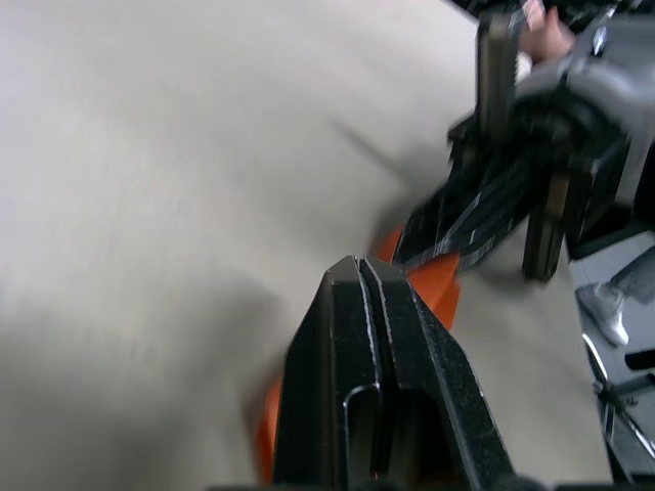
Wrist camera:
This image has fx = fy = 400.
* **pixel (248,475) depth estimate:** 91 mm
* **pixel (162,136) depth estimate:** 143 mm
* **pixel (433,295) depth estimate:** 122 mm
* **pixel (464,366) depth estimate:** 64 mm
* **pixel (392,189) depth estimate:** 188 mm
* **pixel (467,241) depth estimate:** 134 mm
